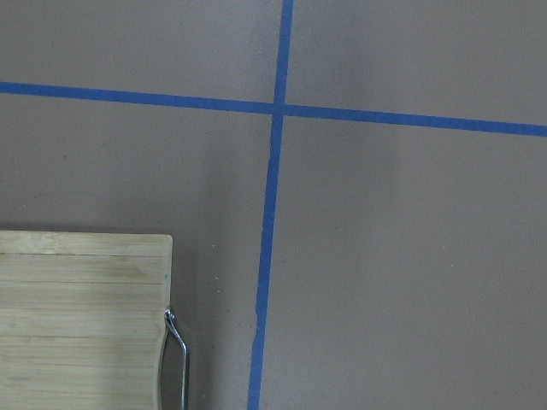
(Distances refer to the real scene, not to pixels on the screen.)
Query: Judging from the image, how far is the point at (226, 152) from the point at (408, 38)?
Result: 7.9 inches
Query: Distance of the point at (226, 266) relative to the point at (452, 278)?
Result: 8.1 inches
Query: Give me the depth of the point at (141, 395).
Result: 12.9 inches
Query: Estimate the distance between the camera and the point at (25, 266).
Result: 13.0 inches
